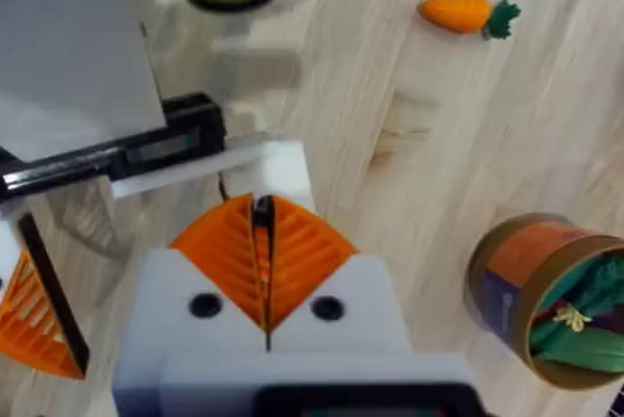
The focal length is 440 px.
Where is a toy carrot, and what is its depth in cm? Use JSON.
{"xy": [461, 13], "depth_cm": 36.0}
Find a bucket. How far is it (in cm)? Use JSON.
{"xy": [537, 246], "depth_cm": 38.9}
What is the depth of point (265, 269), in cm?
17.4
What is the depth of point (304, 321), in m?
0.143
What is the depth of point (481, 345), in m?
0.484
